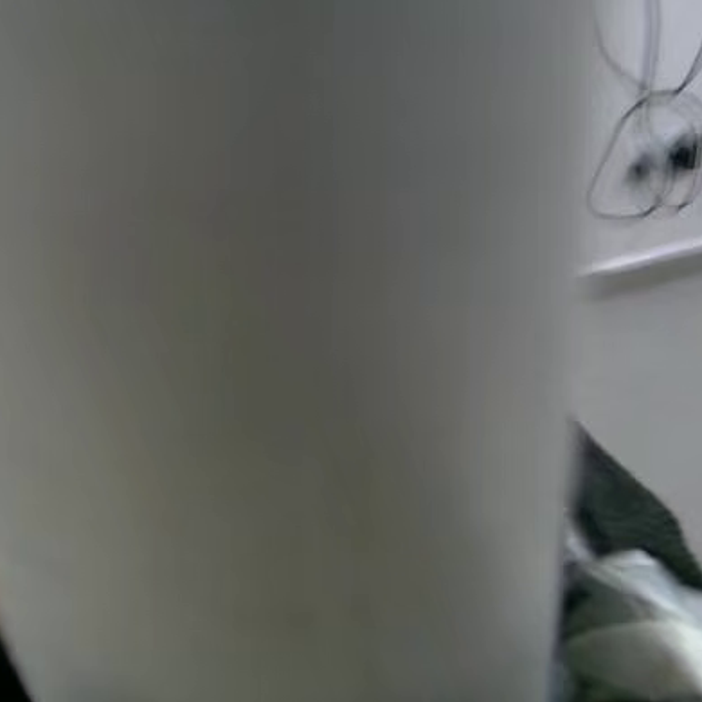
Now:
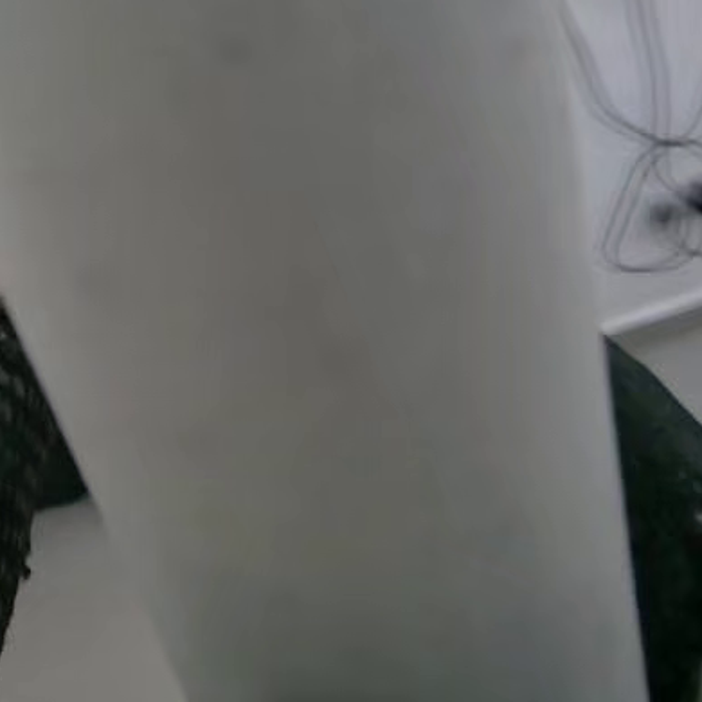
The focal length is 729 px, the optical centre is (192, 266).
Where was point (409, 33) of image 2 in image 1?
out of view
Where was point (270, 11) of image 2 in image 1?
out of view
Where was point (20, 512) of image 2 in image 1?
on the gripper
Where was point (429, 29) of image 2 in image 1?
out of view
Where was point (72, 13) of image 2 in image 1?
out of view
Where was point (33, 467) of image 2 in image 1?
on the gripper
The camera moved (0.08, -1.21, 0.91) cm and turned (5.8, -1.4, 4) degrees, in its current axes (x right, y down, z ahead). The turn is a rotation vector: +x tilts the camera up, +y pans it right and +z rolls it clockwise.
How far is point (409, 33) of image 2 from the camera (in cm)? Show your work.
Same point in image 1: out of view, so can't triangulate
Depth by eye ~ 4.8 cm
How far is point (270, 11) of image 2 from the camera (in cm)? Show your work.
Same point in image 1: out of view, so can't triangulate
Depth by eye ~ 4.7 cm
